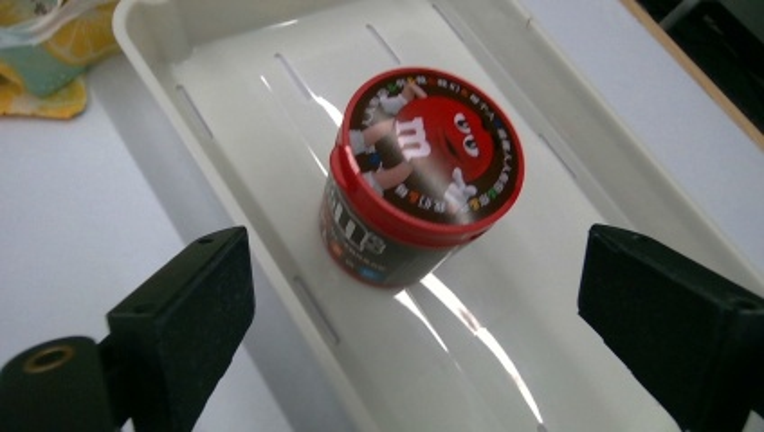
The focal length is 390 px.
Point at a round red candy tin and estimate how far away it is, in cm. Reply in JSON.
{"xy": [426, 182], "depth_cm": 12.0}
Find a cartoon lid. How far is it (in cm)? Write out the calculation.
Pixel: (431, 135)
Edges: (351, 106), (517, 188)
Size in pixels = √((517 - 351)² + (188 - 106)²) = 185 px
Real size ≈ 6.1 cm
Depth = focal length · real size / size in pixels = 390 · 6.1 / 185 = 12.9 cm
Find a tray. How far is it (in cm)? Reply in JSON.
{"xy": [460, 353], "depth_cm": 18.3}
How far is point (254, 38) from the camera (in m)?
0.22
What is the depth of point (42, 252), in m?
0.16
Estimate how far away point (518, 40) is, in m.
0.24
